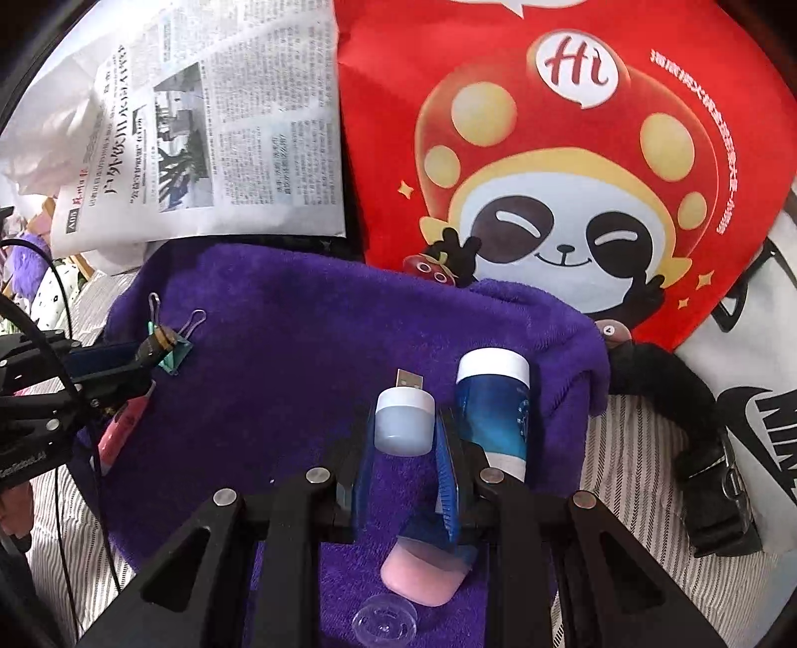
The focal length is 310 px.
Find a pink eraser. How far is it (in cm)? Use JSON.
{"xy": [424, 576], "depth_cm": 9.4}
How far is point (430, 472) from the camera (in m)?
0.136
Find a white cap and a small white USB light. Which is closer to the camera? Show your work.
White cap: pixel (494, 363), depth ≈ 13.1 cm
Small white USB light: pixel (404, 421), depth ≈ 10.8 cm
Comparison: 10.8 < 13.1
Answer: small white USB light
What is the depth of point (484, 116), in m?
0.097
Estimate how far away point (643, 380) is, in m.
0.142
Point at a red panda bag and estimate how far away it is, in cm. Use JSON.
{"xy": [573, 175], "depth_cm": 10.0}
